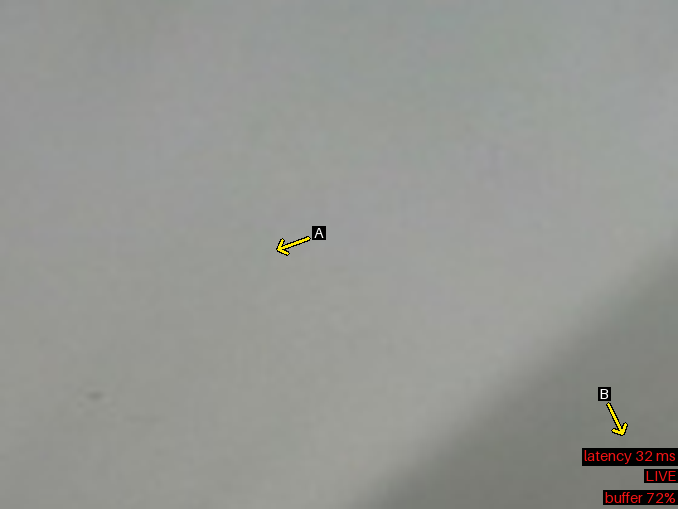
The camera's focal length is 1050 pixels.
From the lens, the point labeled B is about 278 mm away.
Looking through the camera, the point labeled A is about 220 mm away.
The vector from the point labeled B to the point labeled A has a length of 117 mm.
